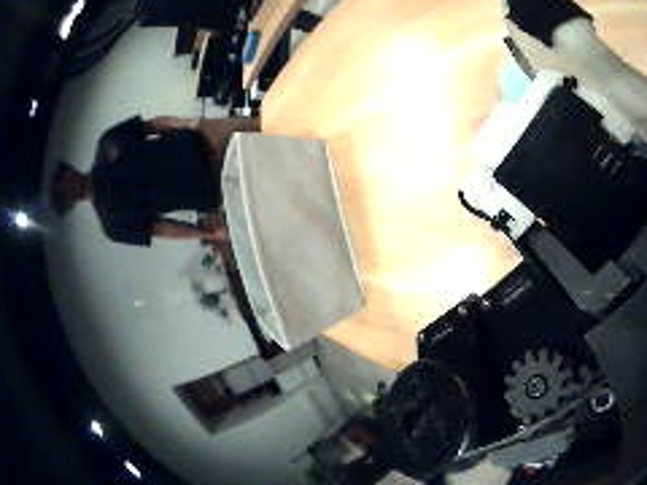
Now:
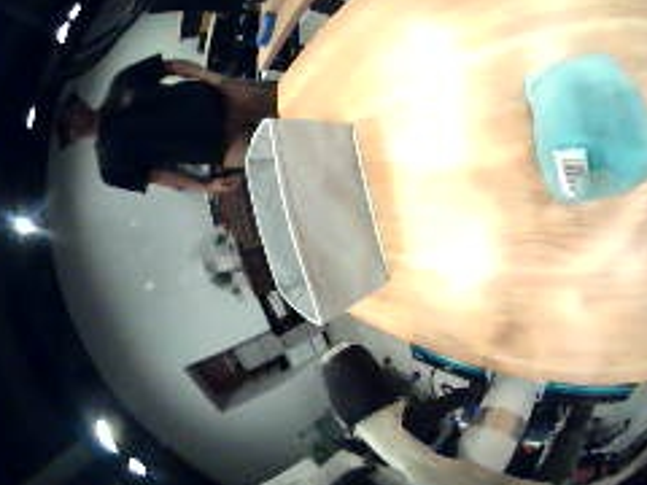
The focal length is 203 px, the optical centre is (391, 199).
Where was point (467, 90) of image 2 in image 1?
[437, 99]
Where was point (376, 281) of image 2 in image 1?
[352, 304]
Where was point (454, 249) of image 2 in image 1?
[431, 268]
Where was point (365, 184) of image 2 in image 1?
[338, 202]
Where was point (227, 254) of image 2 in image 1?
[214, 275]
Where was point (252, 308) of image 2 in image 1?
[240, 331]
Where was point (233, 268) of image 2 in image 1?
[219, 289]
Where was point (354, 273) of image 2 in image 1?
[329, 296]
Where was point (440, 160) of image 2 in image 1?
[412, 173]
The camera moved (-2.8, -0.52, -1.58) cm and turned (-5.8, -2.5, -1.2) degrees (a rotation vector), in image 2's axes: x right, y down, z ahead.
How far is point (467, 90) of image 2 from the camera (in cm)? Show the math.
Same point in image 1: (437, 99)
Lens distortion: too large to triangulate
Depth by eye ≈ 22.6 cm
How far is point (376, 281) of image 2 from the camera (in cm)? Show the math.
Same point in image 1: (352, 304)
Lens distortion: too large to triangulate
Depth by eye ≈ 35.8 cm
